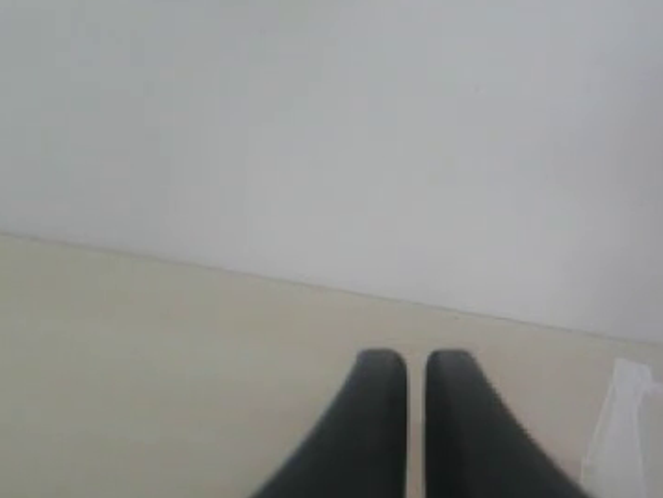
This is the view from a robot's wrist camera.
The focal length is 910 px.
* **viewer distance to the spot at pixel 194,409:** 52cm
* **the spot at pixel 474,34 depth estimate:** 54cm
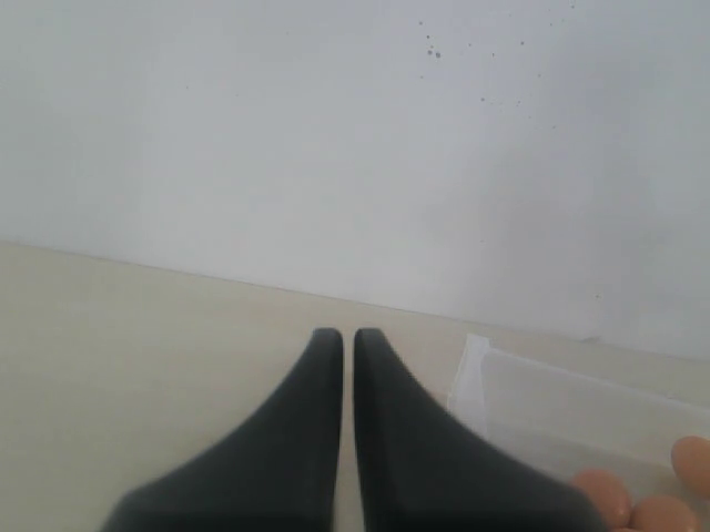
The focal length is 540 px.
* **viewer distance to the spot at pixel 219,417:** 44cm
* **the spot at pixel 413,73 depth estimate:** 53cm
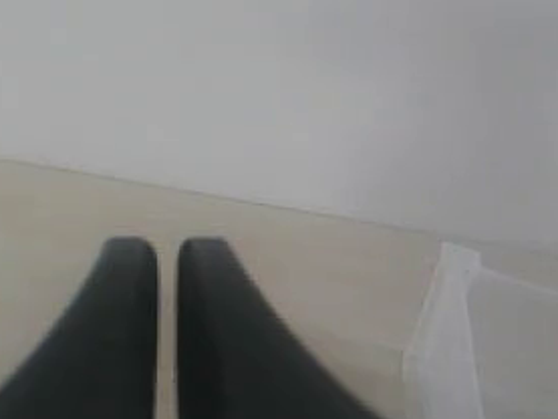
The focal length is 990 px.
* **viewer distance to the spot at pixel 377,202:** 60cm
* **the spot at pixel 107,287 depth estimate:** 11cm
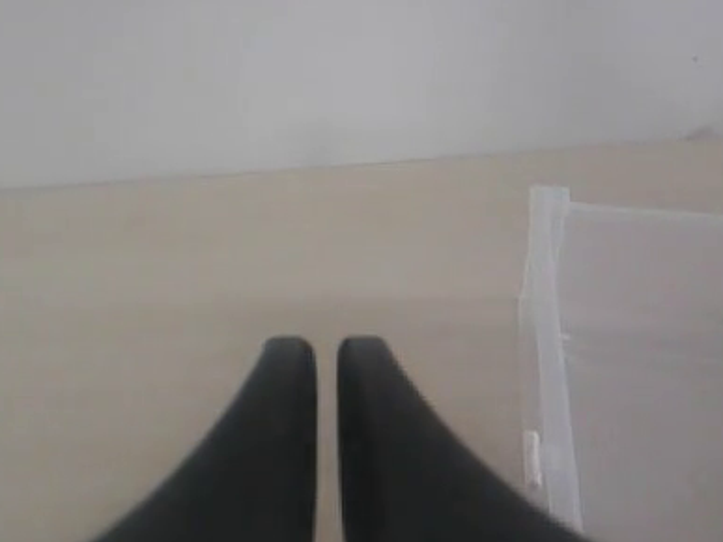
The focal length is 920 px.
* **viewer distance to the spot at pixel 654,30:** 57cm
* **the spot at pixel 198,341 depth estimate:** 45cm
